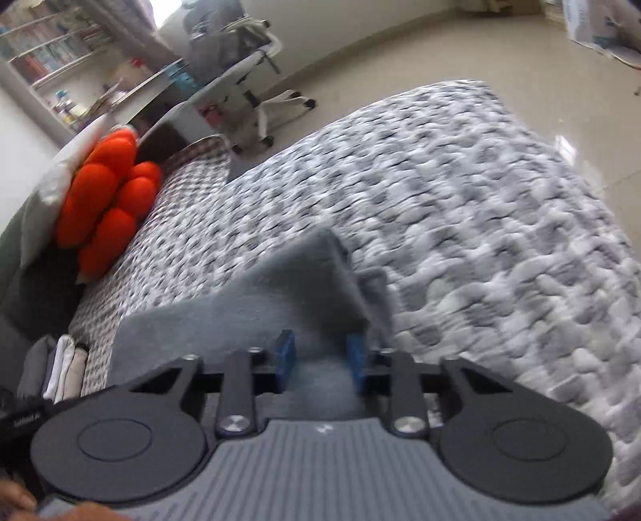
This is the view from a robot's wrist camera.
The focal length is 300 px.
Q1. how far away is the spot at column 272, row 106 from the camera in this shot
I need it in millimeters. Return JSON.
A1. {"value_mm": 1537}

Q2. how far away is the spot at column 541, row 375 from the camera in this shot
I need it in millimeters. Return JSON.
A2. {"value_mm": 115}

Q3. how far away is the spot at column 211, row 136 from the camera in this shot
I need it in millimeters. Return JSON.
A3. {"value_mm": 748}

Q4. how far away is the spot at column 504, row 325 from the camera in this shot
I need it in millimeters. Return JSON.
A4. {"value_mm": 139}

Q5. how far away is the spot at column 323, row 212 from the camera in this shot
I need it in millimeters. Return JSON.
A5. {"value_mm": 271}

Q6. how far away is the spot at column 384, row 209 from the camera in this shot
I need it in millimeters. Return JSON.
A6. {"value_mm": 232}

